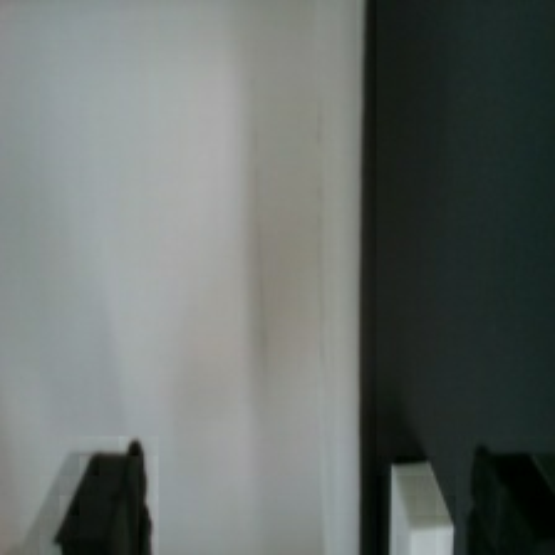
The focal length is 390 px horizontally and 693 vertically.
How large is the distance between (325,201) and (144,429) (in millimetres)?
115

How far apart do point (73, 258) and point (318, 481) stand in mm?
140

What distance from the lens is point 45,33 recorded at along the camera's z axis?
0.17 metres

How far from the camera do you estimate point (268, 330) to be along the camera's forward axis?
0.649ft

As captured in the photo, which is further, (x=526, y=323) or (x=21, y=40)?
(x=526, y=323)

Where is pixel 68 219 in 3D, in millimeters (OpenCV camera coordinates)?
(-100, -14, 184)

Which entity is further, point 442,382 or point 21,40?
point 442,382

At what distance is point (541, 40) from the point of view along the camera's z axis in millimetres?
178

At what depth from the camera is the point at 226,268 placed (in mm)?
191

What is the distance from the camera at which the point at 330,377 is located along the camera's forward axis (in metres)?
0.20

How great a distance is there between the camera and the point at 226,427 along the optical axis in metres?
0.21

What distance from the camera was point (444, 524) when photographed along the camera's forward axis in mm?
190

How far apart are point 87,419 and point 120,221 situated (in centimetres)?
6.4

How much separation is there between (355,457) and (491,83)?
12.4 cm

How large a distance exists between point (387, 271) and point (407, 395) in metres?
0.04

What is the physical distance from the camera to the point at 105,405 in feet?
0.66

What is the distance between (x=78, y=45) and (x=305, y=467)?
0.16 m

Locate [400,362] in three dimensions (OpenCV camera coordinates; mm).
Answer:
(62, 26, 203)

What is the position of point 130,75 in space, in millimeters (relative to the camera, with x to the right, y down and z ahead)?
(-67, -49, 174)

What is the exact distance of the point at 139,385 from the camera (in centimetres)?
20.0
